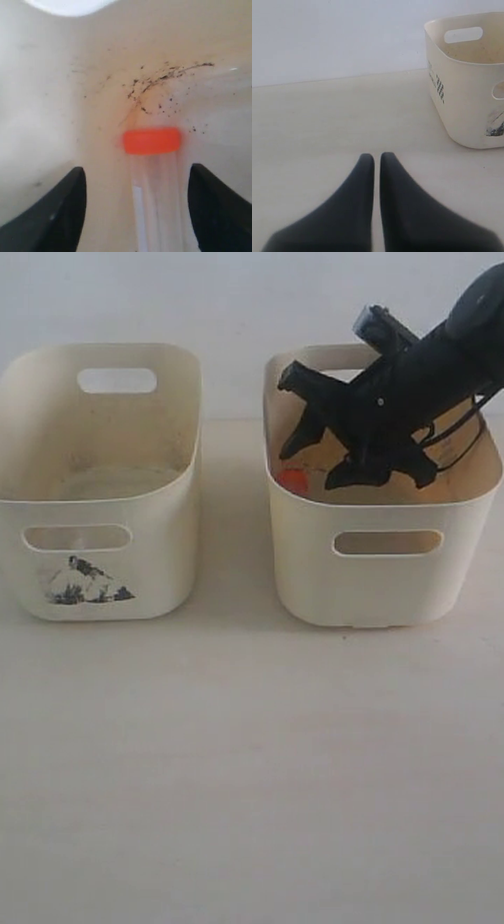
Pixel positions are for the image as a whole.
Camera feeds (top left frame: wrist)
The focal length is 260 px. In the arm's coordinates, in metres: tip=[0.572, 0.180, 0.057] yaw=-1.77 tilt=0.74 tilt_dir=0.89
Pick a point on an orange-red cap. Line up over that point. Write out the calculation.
Orange-red cap: pixel (152, 142)
Where the gripper would land: (183, 165)
Offset right in the picture ≈ -0.012 m
Offset up in the picture ≈ 0.014 m
Picture right, in the arm's axes = (cos(yaw), sin(yaw)) = (cos(-1.77), sin(-1.77)) = (-0.198, -0.980)
Picture up, in the arm's axes = (-sin(yaw), cos(yaw)) = (0.980, -0.198)
Move = offset right · picture right + offset up · picture up = -0.012 · (-0.198, -0.980) + 0.014 · (0.980, -0.198) = (0.016, 0.009) m
Goal = tip + move = (0.572, 0.180) + (0.016, 0.009) = (0.588, 0.189) m
Distance to move = √(0.016² + 0.009²) = 0.018 m
Lined up before moving (within 0.02 m)? 0.018 < 0.02, so yes
